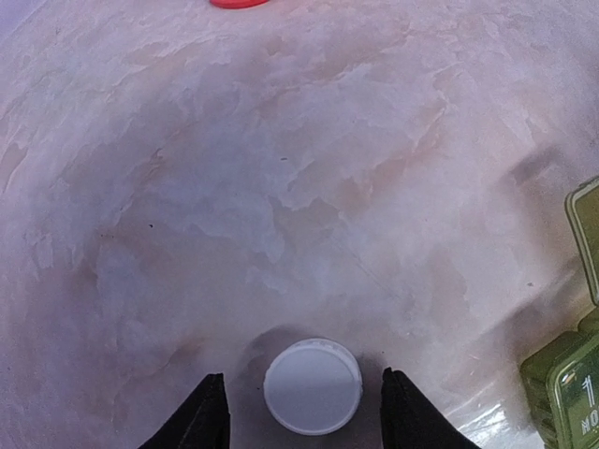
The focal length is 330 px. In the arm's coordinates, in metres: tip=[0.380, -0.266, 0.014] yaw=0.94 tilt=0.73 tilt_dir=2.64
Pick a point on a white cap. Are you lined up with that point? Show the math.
White cap: pixel (313, 383)
Spot straight below the gripper: (304, 388)
Gap right in the image ≈ 0.004 m
Gap up in the image ≈ 0.003 m
Image right, in the arm's axes = (cos(yaw), sin(yaw)) = (cos(0.94), sin(0.94)) = (0.590, 0.808)
Image up, in the arm's axes = (-sin(yaw), cos(yaw)) = (-0.808, 0.590)
Move = gap right × image right + gap up × image up = 0.004 × (0.590, 0.808) + 0.003 × (-0.808, 0.590) = (0.000, 0.005) m
Goal = tip + move = (0.380, -0.266) + (0.000, 0.005) = (0.380, -0.261) m
Distance to move = √(0.000² + 0.005²) = 0.005 m
Lined up (within 0.02 m)? 0.005 < 0.02, so yes
